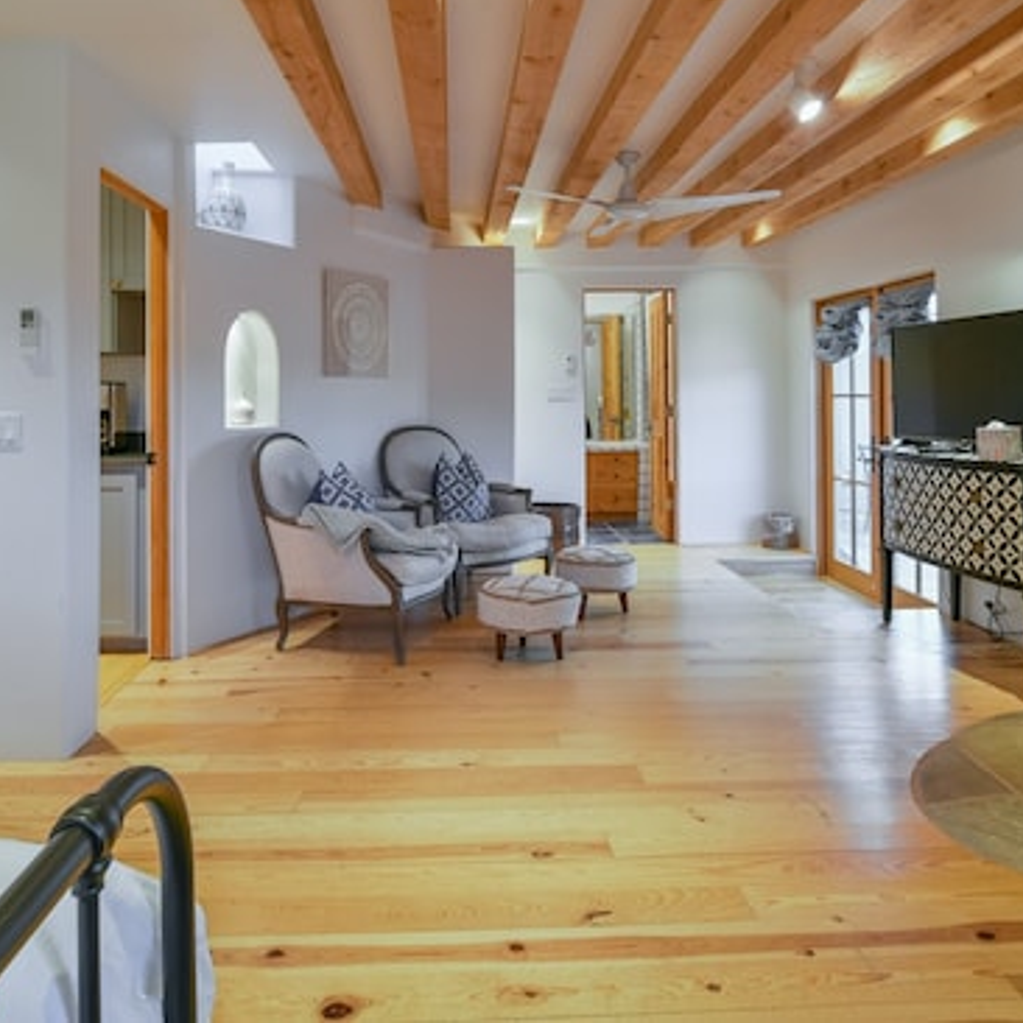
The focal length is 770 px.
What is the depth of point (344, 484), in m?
4.047
